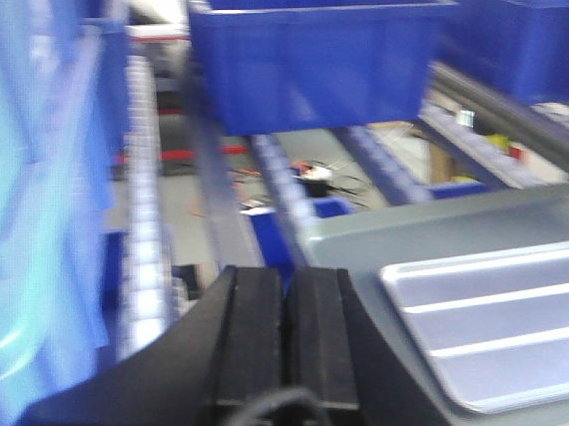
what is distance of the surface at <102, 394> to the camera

Approx. 6.5 centimeters

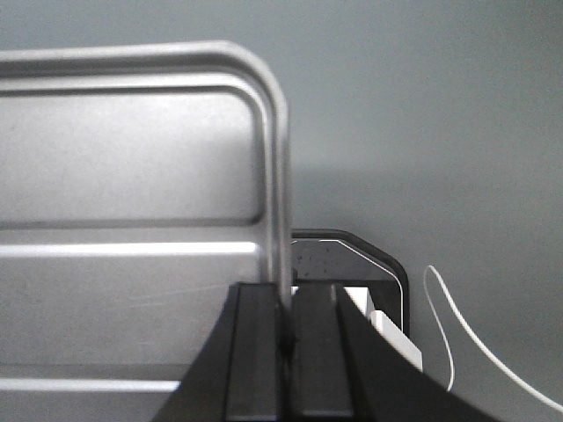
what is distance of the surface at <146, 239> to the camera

Approx. 12.2 centimeters

